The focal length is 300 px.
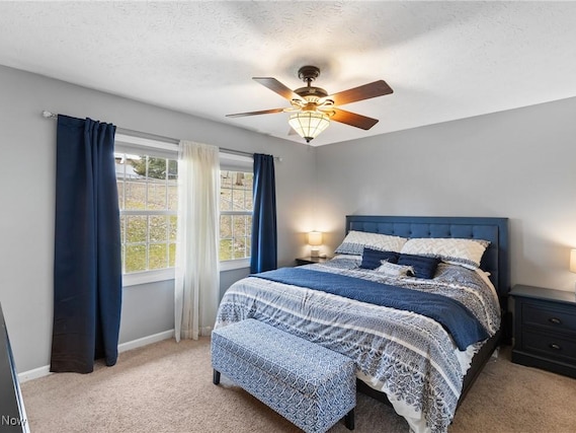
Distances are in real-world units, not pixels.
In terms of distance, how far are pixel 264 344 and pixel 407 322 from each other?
3.15ft

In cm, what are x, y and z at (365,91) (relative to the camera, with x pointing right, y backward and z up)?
(51, -191, 81)

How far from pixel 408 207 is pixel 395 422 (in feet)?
8.56

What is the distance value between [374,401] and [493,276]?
1.92 metres

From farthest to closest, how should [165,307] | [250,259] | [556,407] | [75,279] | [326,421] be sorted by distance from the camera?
[250,259]
[165,307]
[75,279]
[556,407]
[326,421]

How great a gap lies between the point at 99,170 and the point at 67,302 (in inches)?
46.1

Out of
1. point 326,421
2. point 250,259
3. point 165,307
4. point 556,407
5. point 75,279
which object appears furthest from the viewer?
point 250,259

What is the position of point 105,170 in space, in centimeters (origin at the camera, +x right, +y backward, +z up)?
(-167, -276, 42)

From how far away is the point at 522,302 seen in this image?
268 centimetres

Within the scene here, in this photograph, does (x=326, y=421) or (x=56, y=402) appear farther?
(x=56, y=402)

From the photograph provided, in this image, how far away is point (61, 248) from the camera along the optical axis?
8.41 feet

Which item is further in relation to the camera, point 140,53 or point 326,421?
point 140,53

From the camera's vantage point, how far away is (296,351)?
1966mm

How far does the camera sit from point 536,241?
2.96 metres

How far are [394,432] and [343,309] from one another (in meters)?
0.78

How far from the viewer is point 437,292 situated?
7.74ft

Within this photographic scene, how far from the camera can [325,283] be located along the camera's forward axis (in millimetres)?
2537

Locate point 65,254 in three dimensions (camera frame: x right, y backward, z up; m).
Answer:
(-1.90, -2.58, -0.32)

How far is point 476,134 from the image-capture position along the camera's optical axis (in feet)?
10.9

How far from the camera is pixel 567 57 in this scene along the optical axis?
205cm

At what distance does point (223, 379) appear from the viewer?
2.45 meters

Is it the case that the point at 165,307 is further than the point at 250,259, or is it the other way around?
the point at 250,259

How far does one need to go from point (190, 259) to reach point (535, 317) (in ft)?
11.1
